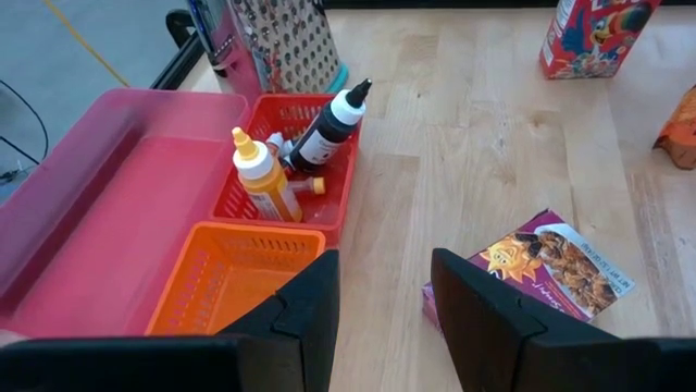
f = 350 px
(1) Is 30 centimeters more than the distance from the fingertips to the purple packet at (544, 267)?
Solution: Yep
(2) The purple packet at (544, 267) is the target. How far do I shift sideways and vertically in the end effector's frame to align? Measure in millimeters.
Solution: 122 millimeters to the right, 70 millimeters down
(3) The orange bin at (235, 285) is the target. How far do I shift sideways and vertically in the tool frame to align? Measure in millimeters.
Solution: 112 millimeters to the left, 120 millimeters down
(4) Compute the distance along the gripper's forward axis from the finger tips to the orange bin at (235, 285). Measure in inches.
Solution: ~6.5 inches
